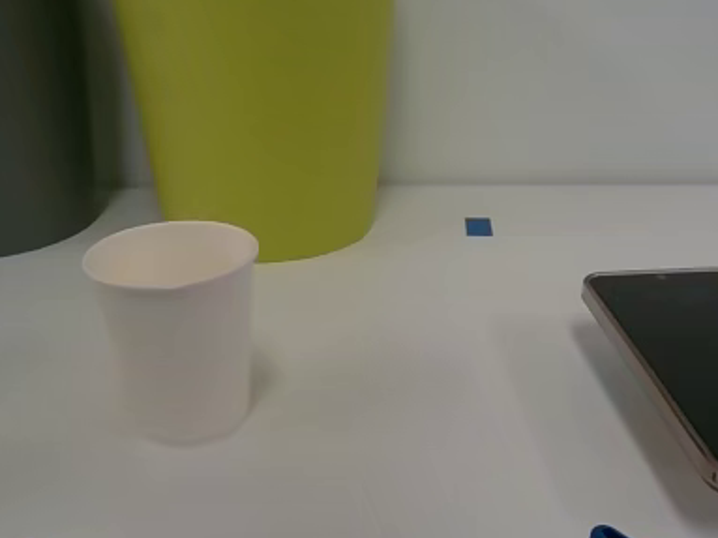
**Question:** In the real world, how wide is the small white paper cup, in metres? Reply in plain English.
**Answer:** I'd estimate 0.060 m.

**Question:** I'd like the distance from the camera to the light green bin. Answer in metres. Reply in plain English.
**Answer:** 0.426 m or so.

**Question:** Where along the depth axis is the small white paper cup, counting from the camera, in metres? Reply in plain English.
**Answer:** Somewhere near 0.287 m.

**Question:** What is the true length of the small white paper cup, not its size in pixels, in metres? Reply in plain English.
**Answer:** Roughly 0.099 m at its longest.

**Question:** How far does the camera sit from the phone, in metres? Reply in plain English.
**Answer:** Roughly 0.301 m.

